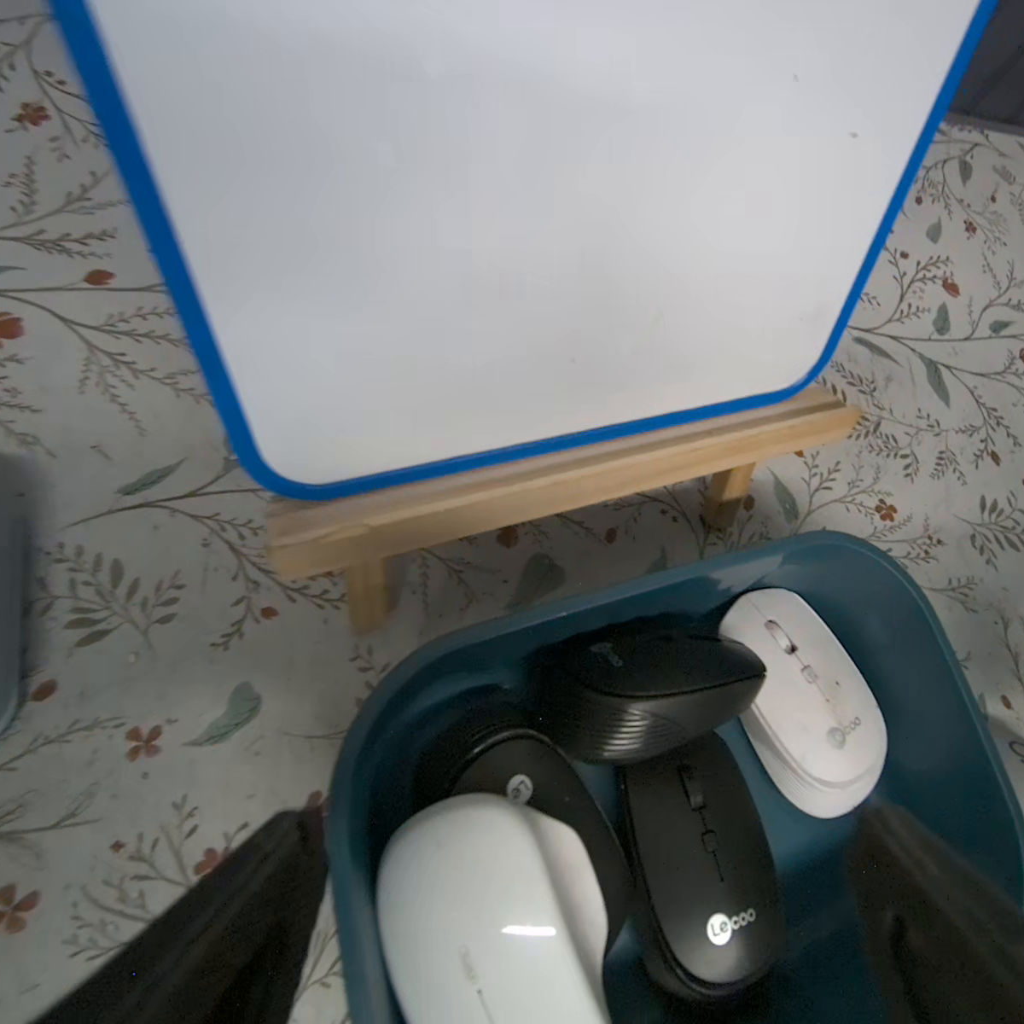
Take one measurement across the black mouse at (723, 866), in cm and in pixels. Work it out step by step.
Actual size: about 5.7 cm
Endpoints: (636, 880), (772, 859)
Size in the image = sqrt((772 - 636)^2 + (880 - 859)^2) = 138 px
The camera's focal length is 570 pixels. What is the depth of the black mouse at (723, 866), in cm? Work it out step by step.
Distance from the camera = focal length * actual size / size in the image = 570 * 5.7 / 138 = 23.5 cm
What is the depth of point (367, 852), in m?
0.18
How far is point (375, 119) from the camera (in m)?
0.12
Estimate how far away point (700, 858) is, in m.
0.22
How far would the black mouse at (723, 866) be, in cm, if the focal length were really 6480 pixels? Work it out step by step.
Distance from the camera = focal length * actual size / size in the image = 6480 * 5.7 / 138 = 267.7 cm
